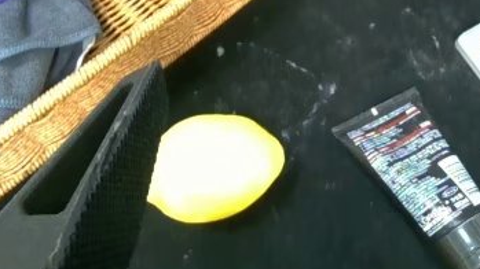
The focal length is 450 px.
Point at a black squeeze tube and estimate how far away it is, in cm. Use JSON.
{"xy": [392, 136], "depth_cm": 32.1}
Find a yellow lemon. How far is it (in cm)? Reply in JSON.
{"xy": [222, 154], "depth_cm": 26.2}
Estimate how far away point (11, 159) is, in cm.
26.1
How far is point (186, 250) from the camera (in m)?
0.289
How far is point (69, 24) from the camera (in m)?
0.287
